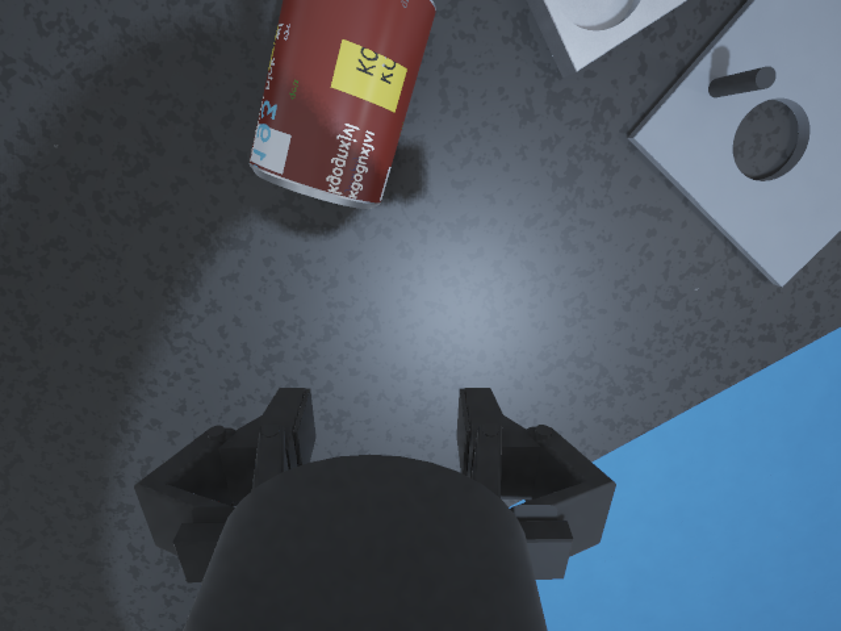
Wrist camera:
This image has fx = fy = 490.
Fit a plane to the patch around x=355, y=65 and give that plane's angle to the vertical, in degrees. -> 77 degrees
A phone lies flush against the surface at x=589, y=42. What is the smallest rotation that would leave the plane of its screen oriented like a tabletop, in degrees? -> 0 degrees
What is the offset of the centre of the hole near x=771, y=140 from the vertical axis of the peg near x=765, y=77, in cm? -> 5.1 centimeters
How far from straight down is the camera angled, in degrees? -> 18 degrees
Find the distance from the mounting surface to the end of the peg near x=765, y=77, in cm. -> 4.1 centimeters
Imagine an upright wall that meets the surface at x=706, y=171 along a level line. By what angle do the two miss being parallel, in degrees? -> 90 degrees
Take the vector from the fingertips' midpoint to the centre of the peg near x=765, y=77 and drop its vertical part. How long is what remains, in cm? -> 23.5 centimeters
